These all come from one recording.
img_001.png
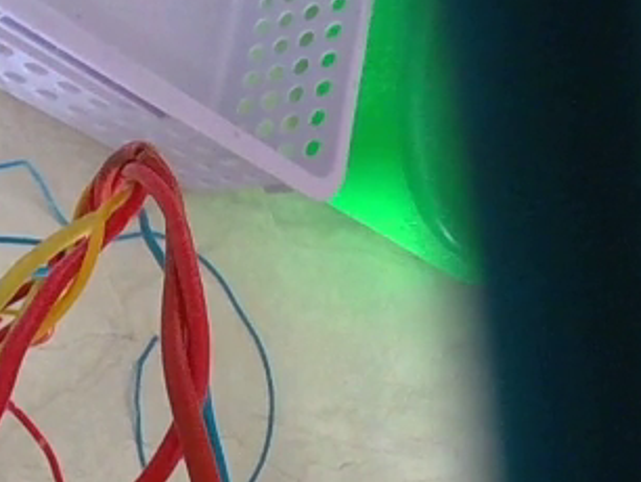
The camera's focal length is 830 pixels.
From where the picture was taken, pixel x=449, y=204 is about 39.5 centimeters away.
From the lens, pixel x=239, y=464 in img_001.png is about 40.8 centimeters away.
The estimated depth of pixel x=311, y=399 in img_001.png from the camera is 45.6 centimeters.
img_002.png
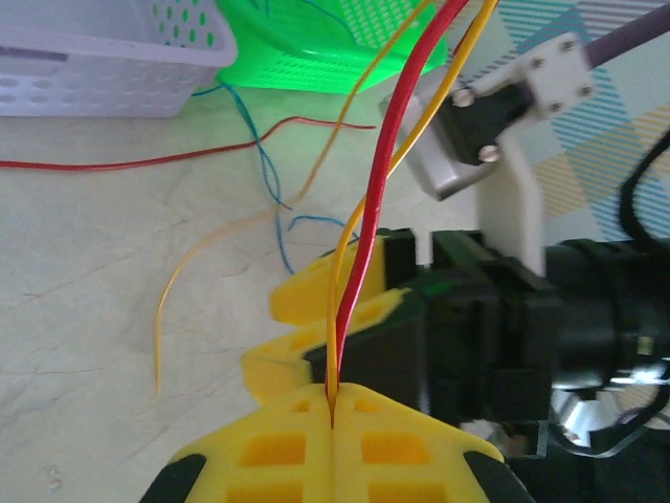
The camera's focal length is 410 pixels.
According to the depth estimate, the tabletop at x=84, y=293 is 23.0 centimeters from the camera.
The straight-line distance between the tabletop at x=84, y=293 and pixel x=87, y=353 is 3.3 centimeters.
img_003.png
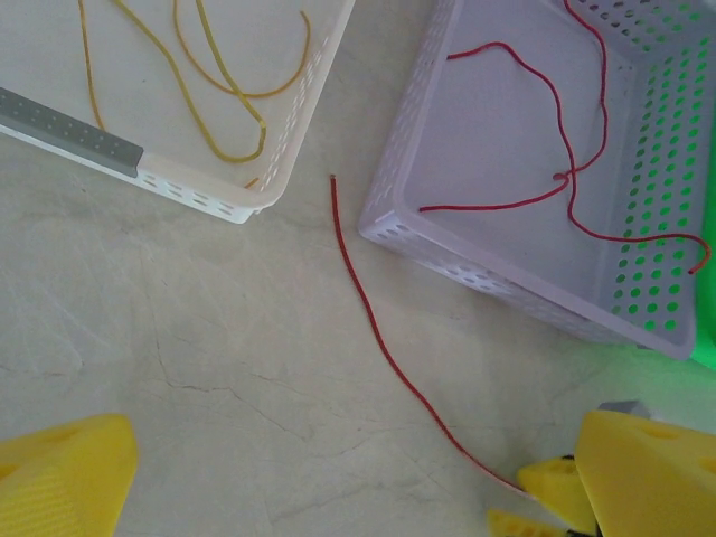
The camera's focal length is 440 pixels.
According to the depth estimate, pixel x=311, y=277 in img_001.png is 46.5 centimeters from the camera.
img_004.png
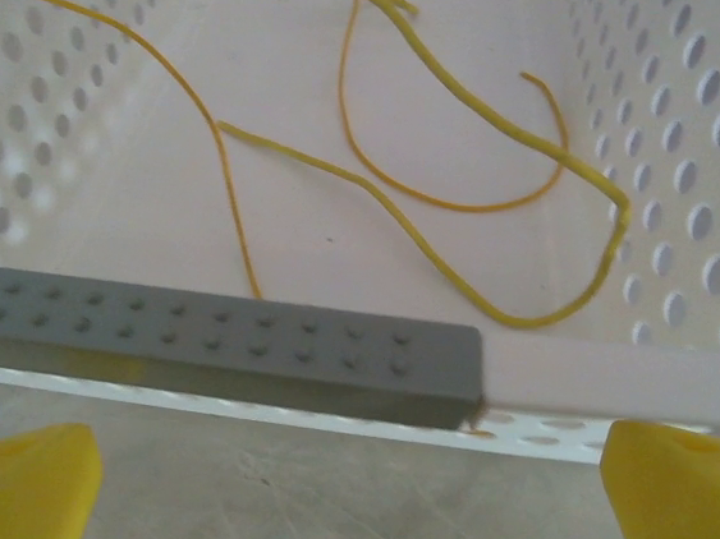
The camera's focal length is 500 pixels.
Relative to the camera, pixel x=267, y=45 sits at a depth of 23.9 centimeters.
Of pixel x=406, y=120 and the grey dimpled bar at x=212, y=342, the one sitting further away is pixel x=406, y=120.
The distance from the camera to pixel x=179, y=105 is 21.4 centimeters.
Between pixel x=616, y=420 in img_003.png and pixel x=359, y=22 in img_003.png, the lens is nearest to pixel x=616, y=420 in img_003.png.
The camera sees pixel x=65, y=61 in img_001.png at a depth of 27.3 centimeters.
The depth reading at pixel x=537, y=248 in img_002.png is 13.6 centimeters.
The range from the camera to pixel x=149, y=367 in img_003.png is 25.7 centimeters.
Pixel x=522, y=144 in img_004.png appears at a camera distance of 20.5 centimeters.
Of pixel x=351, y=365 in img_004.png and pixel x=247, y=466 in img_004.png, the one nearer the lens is pixel x=351, y=365 in img_004.png.
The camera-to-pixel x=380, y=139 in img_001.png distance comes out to 39.5 centimeters.
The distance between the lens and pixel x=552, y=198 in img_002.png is 63.6 centimeters.
